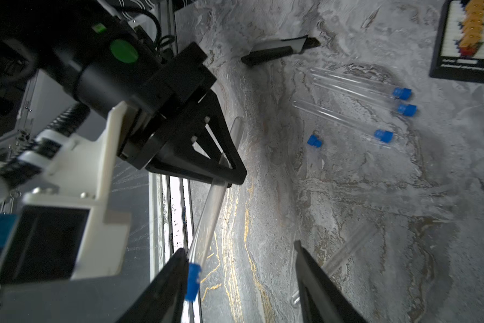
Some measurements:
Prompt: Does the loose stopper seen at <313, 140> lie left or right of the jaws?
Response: The loose stopper seen at <313, 140>? right.

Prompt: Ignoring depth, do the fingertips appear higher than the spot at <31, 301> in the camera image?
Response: Yes.

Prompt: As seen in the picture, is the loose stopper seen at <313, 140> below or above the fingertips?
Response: The loose stopper seen at <313, 140> appears above the fingertips in the picture.

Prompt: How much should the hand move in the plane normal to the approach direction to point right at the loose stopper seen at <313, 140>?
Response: Move the gripper 11.1 cm to the right and 2.3 cm down.

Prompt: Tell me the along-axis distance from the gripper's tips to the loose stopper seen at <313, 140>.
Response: Estimated 21.3 cm.

